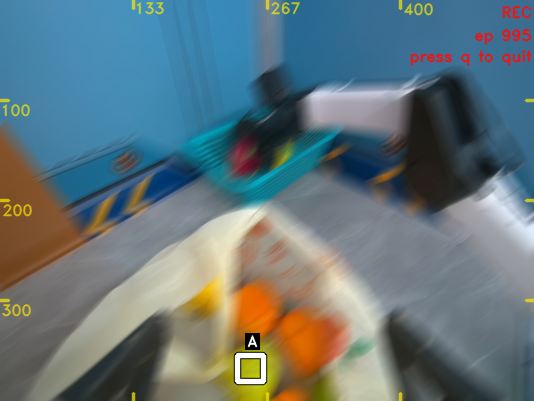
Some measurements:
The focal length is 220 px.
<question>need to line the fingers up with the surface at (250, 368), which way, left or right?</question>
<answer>left</answer>
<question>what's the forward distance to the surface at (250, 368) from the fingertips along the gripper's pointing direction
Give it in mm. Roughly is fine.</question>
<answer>97</answer>
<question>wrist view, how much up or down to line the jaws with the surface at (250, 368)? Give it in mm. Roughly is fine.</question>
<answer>down: 212</answer>
